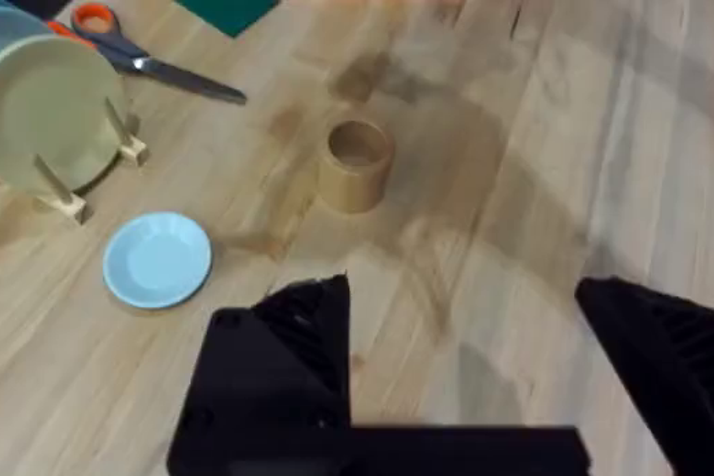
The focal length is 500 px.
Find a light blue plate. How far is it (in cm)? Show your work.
Position in the image: (158, 251)
Opposite edges: (104, 260), (211, 260)
Span in the image = 211 − 104 = 107 px
Real span ≈ 7.8 cm
Depth = focal length × real span ÷ span in the image = 500 × 7.8 ÷ 107 = 36.4 cm
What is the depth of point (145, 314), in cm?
36.9
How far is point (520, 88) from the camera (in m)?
0.495
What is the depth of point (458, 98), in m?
0.483
